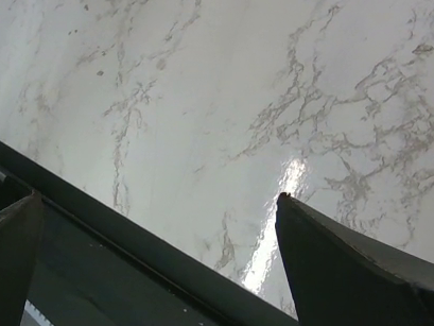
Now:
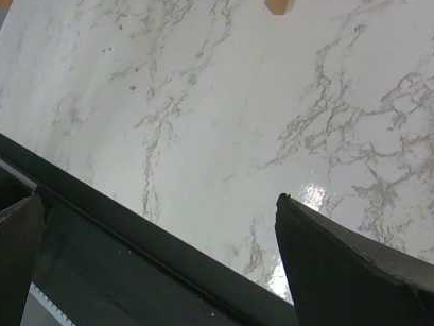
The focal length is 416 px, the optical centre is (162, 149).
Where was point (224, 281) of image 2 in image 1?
[196, 276]
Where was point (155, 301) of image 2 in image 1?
[127, 296]
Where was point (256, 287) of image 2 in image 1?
[229, 282]
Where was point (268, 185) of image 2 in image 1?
[240, 177]
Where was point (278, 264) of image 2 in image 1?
[250, 259]
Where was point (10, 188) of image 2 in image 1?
out of view
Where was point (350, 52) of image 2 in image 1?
[324, 36]
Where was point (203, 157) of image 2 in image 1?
[173, 147]
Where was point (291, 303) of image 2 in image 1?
[263, 298]
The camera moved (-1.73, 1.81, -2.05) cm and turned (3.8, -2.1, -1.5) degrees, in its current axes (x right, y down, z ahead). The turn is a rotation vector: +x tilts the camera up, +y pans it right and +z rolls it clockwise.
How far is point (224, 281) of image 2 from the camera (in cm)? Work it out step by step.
Match in image 1: (196, 276)
Lens distortion: small
Corrected for the turn = (196, 276) rotated by (-3.8, 2.1, 1.5) degrees = (209, 308)
Parallax in y = 308 - 281 = 27 px
Pixels from centre = 308 - 149 = 159 px
Depth = (focal length * move down - pixels from centre * move ahead) / parallax = (416 * 1.81 - 159 * (-2.05)) / 27 = (752.96 - (-325.95)) / 27 = 1078.91 / 27 = 40.0 cm
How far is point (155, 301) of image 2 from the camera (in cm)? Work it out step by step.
Match in image 1: (127, 296)
Lens distortion: small
Corrected for the turn = (127, 296) rotated by (-3.8, 2.1, 1.5) degrees = (137, 327)
Parallax in y = 327 - 301 = 26 px
Pixels from centre = 327 - 149 = 178 px
Depth = (focal length * move down - pixels from centre * move ahead) / parallax = (416 * 1.81 - 178 * (-2.05)) / 26 = (752.96 - (-364.9)) / 26 = 1117.86 / 26 = 43.0 cm
